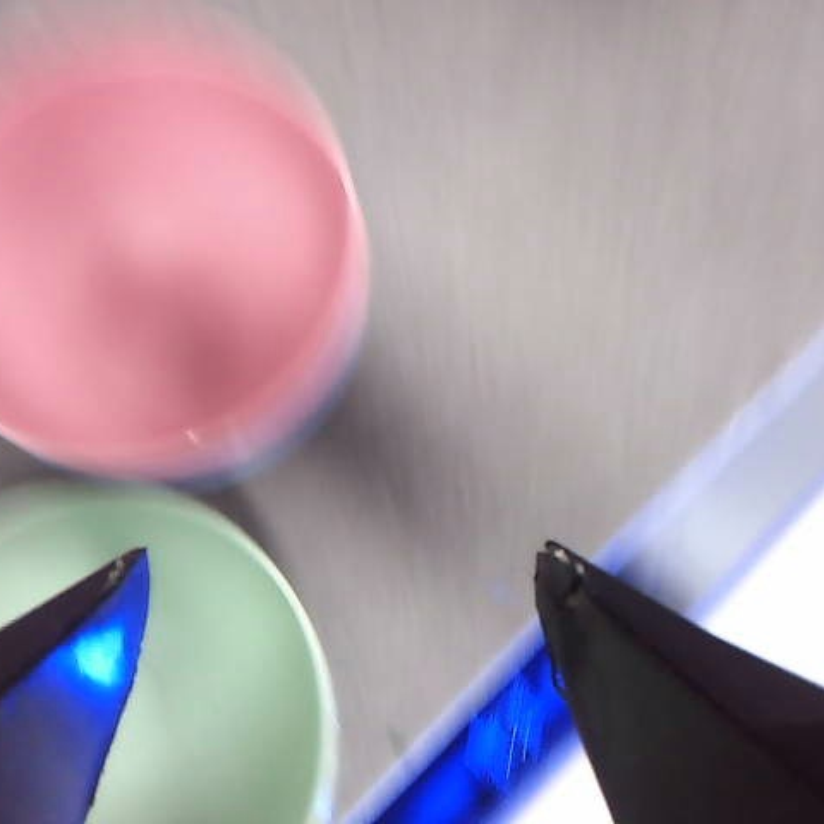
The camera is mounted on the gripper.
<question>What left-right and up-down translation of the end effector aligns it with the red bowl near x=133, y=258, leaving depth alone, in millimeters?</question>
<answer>Roughly 88 mm left and 19 mm up.</answer>
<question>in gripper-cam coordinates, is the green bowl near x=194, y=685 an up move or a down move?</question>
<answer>Move the hand down.</answer>
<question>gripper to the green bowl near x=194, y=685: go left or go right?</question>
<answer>Left, no doubt.</answer>
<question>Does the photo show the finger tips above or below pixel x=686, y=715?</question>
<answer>The finger tips appear above pixel x=686, y=715 in the photo.</answer>
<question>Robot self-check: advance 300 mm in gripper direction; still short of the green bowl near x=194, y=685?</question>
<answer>Nope</answer>
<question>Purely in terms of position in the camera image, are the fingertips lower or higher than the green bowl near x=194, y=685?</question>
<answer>The fingertips are higher in the camera image.</answer>
